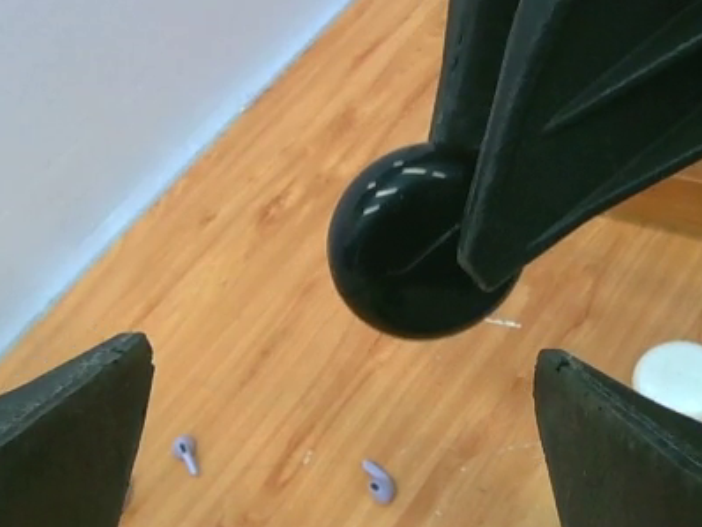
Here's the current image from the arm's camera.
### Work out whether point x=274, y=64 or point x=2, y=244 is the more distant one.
Point x=274, y=64

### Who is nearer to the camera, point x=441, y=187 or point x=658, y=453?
Point x=658, y=453

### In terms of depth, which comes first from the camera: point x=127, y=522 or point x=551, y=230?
Point x=551, y=230

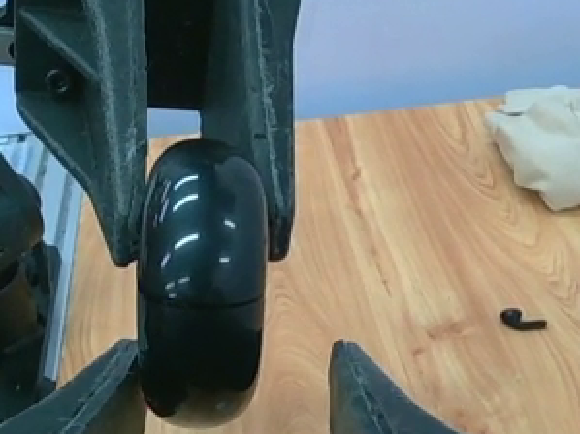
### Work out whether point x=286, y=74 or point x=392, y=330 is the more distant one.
Point x=392, y=330

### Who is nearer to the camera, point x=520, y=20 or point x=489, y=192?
Point x=489, y=192

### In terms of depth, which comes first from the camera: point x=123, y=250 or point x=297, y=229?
Point x=123, y=250

